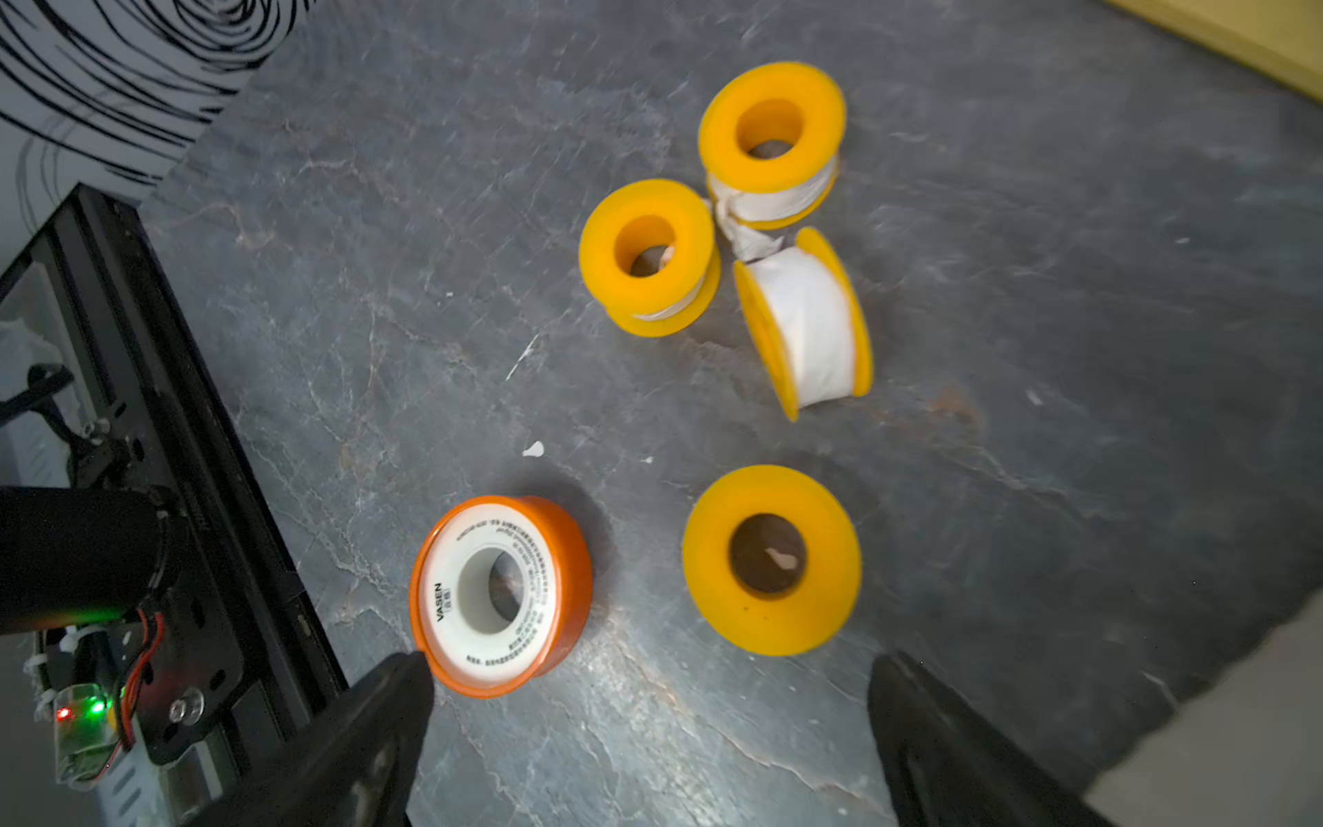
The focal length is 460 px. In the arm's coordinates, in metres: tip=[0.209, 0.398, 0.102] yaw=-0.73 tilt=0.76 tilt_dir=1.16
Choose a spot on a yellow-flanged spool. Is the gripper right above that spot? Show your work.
Yellow-flanged spool: pixel (787, 342)
Going straight down, the gripper lands at: (705, 623)
Error right in the image ≈ 0.031 m
Error up in the image ≈ 0.080 m
Image right, in the arm's axes = (cos(yaw), sin(yaw)) = (cos(-0.73), sin(-0.73)) = (0.745, -0.667)
Image up, in the arm's axes = (-sin(yaw), cos(yaw)) = (0.667, 0.745)
Move = error right × image right + error up × image up = 0.031 × (0.745, -0.667) + 0.080 × (0.667, 0.745) = (0.076, 0.039) m
Target = tip + move = (0.209, 0.398) + (0.076, 0.039) = (0.285, 0.437) m
Distance to move = √(0.076² + 0.039²) = 0.085 m
Lined up (within 0.02 m)? 0.085 ≥ 0.02, so no
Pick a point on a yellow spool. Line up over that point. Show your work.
Yellow spool: pixel (792, 621)
Going straight down, the gripper lands at: (705, 623)
Error right in the image ≈ 0.028 m
Error up in the image ≈ 0.001 m
Image right, in the arm's axes = (cos(yaw), sin(yaw)) = (cos(-0.73), sin(-0.73)) = (0.745, -0.667)
Image up, in the arm's axes = (-sin(yaw), cos(yaw)) = (0.667, 0.745)
Move = error right × image right + error up × image up = 0.028 × (0.745, -0.667) + 0.001 × (0.667, 0.745) = (0.022, -0.018) m
Target = tip + move = (0.209, 0.398) + (0.022, -0.018) = (0.231, 0.380) m
Distance to move = √(0.022² + (-0.018)²) = 0.028 m
Lined up already (within 0.02 m)? 0.028 ≥ 0.02, so no
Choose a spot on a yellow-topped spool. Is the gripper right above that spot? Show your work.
Yellow-topped spool: pixel (783, 101)
Going straight down, the gripper lands at: (705, 623)
Error right in the image ≈ 0.037 m
Error up in the image ≈ 0.190 m
Image right, in the arm's axes = (cos(yaw), sin(yaw)) = (cos(-0.73), sin(-0.73)) = (0.745, -0.667)
Image up, in the arm's axes = (-sin(yaw), cos(yaw)) = (0.667, 0.745)
Move = error right × image right + error up × image up = 0.037 × (0.745, -0.667) + 0.190 × (0.667, 0.745) = (0.154, 0.117) m
Target = tip + move = (0.209, 0.398) + (0.154, 0.117) = (0.363, 0.515) m
Distance to move = √(0.154² + 0.117²) = 0.193 m
Lined up (within 0.02 m)? 0.193 ≥ 0.02, so no
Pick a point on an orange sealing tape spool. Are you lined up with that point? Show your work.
Orange sealing tape spool: pixel (489, 652)
Going straight down, the gripper lands at: (705, 623)
Error right in the image ≈ -0.084 m
Error up in the image ≈ -0.015 m
Image right, in the arm's axes = (cos(yaw), sin(yaw)) = (cos(-0.73), sin(-0.73)) = (0.745, -0.667)
Image up, in the arm's axes = (-sin(yaw), cos(yaw)) = (0.667, 0.745)
Move = error right × image right + error up × image up = -0.084 × (0.745, -0.667) + (-0.015) × (0.667, 0.745) = (-0.073, 0.045) m
Target = tip + move = (0.209, 0.398) + (-0.073, 0.045) = (0.136, 0.443) m
Distance to move = √((-0.073)² + 0.045²) = 0.086 m
Lined up (within 0.02 m)? 0.086 ≥ 0.02, so no
